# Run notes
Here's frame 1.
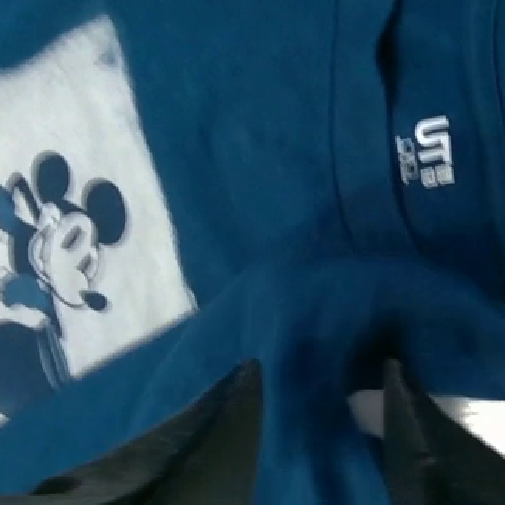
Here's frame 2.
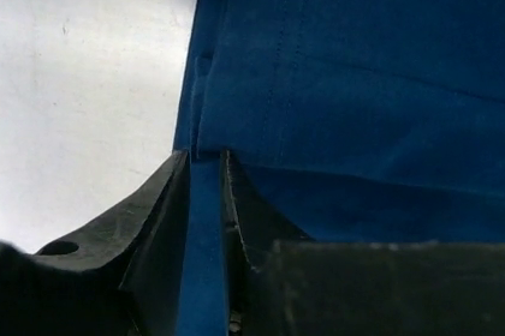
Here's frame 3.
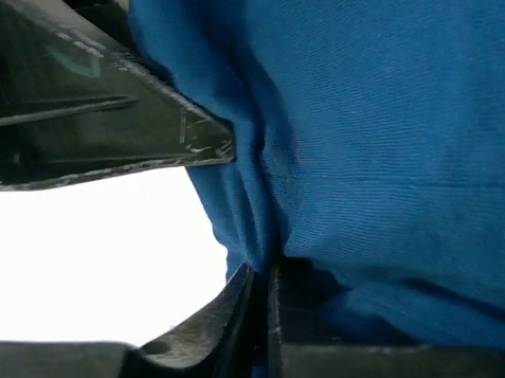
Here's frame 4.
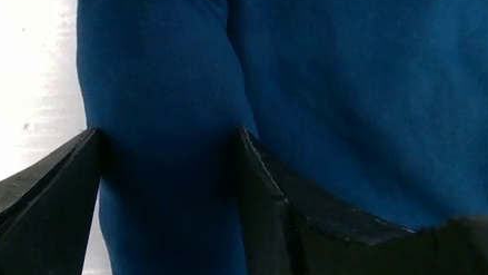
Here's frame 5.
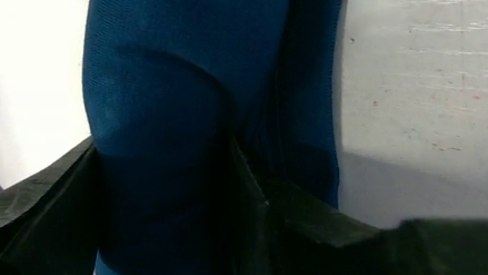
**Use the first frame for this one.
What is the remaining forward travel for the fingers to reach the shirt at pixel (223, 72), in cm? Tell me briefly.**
Around 13.1 centimeters forward.

